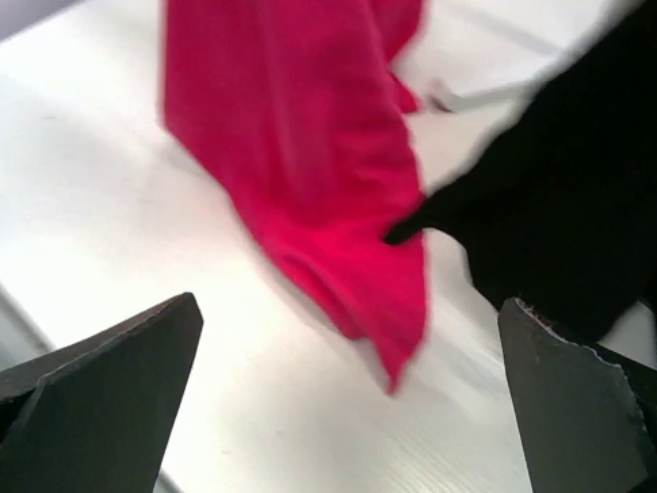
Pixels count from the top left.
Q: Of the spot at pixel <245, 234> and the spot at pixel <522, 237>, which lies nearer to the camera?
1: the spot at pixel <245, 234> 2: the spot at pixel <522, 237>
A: 2
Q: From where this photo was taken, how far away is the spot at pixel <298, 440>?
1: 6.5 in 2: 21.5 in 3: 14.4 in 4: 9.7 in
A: 3
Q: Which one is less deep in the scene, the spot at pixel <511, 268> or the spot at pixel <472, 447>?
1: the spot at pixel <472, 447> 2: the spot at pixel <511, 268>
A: 2
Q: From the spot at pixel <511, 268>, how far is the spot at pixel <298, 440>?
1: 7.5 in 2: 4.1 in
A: 1
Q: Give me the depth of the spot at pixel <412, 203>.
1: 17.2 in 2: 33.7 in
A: 1
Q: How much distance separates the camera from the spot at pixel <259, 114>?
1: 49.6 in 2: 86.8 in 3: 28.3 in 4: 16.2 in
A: 4
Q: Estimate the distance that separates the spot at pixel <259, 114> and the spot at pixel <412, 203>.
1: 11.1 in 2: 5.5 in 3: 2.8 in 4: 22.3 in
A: 2
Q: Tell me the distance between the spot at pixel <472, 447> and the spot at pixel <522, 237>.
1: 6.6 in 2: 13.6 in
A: 1
